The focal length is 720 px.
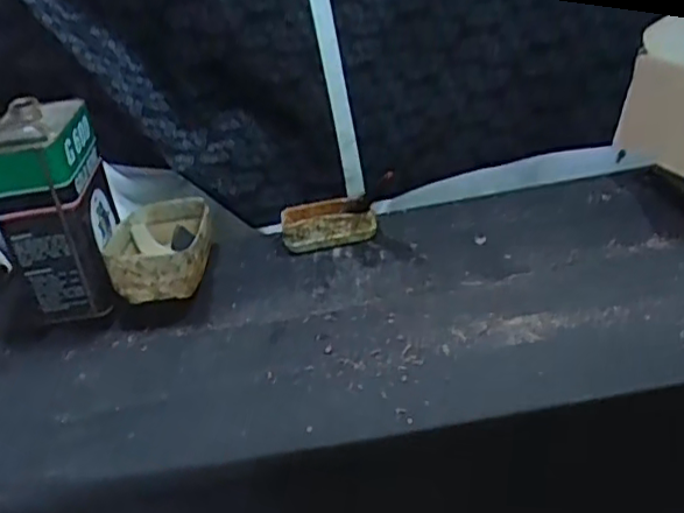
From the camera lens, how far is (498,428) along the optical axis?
25.68 inches

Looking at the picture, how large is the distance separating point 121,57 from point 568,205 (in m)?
0.711

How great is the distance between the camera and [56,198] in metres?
0.825

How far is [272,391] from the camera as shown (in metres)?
0.714

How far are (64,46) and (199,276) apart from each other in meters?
0.433

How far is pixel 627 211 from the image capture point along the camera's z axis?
964mm

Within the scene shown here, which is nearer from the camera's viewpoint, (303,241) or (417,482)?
(417,482)

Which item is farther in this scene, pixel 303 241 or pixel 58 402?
pixel 303 241

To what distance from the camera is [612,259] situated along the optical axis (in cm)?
88.6

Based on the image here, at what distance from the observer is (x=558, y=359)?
2.279 ft

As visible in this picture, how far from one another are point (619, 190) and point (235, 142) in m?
0.573

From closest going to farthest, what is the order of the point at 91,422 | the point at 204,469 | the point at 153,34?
the point at 204,469, the point at 91,422, the point at 153,34

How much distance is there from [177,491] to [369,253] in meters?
0.407

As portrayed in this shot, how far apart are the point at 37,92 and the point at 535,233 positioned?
2.456 ft

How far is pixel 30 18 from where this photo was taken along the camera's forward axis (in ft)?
3.359

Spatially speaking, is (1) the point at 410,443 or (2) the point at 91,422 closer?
(1) the point at 410,443

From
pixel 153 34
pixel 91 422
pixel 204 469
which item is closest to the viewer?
pixel 204 469

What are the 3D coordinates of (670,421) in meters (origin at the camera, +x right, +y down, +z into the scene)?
(0.294, 0.148, 0.664)

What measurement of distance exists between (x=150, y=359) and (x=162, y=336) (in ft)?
0.238

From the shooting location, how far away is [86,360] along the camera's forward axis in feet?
2.716

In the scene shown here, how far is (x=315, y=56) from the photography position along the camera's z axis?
114.7 centimetres

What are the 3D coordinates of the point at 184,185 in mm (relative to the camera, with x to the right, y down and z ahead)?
(-258, -115, 1162)

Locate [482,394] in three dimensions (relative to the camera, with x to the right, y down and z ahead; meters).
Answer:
(0.128, 0.126, 0.665)
